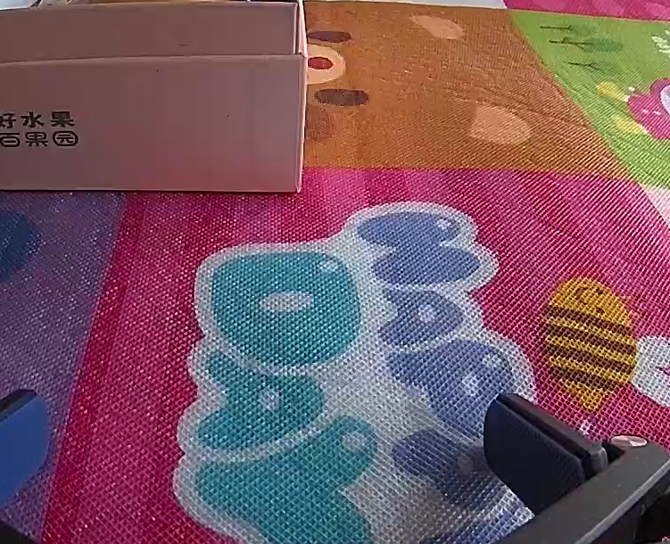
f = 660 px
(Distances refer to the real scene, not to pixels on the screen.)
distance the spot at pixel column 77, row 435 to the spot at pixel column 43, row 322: 4.2 centimetres
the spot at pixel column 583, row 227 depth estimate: 22.8 centimetres
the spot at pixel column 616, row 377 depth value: 17.5 centimetres
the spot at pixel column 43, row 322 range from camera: 17.4 centimetres
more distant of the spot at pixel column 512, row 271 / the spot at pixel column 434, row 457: the spot at pixel column 512, row 271
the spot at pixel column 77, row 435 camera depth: 14.8 centimetres
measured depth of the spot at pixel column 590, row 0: 41.2 centimetres
